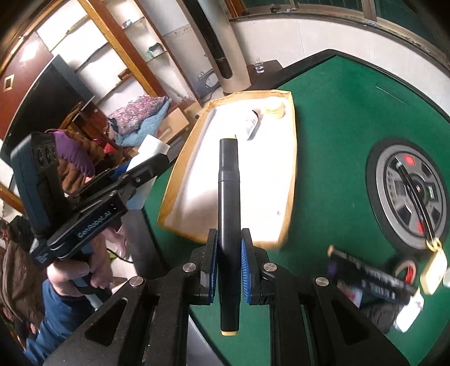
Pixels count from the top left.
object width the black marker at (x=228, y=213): 14 mm
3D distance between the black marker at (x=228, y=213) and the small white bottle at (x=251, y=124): 203 mm
